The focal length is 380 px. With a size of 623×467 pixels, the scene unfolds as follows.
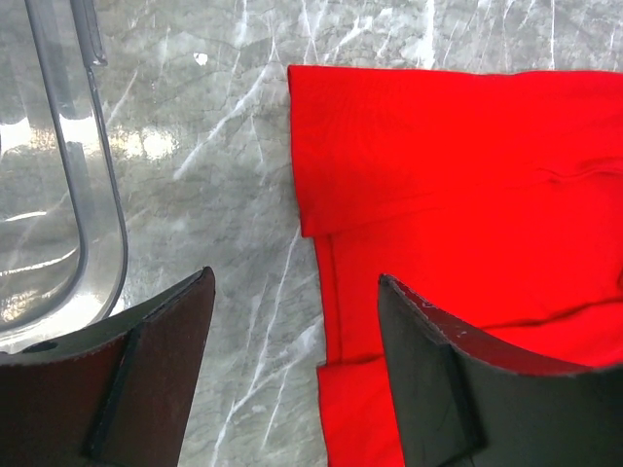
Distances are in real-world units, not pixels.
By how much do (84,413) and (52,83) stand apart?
18.1cm

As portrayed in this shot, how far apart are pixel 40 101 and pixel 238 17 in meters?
0.110

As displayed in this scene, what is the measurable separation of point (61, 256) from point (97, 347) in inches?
6.07

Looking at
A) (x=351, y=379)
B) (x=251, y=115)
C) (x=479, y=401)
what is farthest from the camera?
(x=351, y=379)

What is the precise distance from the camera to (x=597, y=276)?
1.082 ft

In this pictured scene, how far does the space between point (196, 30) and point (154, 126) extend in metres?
0.056

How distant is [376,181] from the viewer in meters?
0.247

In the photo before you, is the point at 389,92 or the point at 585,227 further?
the point at 585,227

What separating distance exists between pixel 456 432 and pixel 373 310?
0.195 meters

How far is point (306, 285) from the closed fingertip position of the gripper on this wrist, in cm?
9.8

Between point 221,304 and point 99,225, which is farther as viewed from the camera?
point 221,304

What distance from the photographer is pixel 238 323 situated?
236mm

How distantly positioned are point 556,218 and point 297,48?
242mm

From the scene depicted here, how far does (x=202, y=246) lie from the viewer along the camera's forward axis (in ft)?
0.726

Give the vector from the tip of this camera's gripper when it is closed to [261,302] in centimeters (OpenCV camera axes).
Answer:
(-2.5, 2.4, 8.9)

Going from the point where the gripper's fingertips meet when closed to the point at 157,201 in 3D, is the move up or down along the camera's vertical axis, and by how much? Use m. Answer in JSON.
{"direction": "up", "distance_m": 0.036}

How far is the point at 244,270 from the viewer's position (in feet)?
0.761

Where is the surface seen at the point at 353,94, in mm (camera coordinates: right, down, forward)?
(27, -87, 235)

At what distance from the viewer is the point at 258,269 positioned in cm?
23.5

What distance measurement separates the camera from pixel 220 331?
0.233 metres

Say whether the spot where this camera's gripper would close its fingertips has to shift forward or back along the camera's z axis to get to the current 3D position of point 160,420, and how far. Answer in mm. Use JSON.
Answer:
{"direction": "back", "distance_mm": 51}

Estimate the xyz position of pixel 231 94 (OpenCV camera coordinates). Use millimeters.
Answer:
(-44, -79, 213)

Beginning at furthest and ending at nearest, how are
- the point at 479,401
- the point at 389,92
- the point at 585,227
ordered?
the point at 585,227
the point at 389,92
the point at 479,401

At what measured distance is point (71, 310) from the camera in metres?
0.204

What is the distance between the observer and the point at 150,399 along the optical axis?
0.093 metres

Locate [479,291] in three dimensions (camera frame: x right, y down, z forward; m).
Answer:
(0.130, 0.043, 0.292)

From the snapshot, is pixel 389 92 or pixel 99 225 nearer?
pixel 99 225
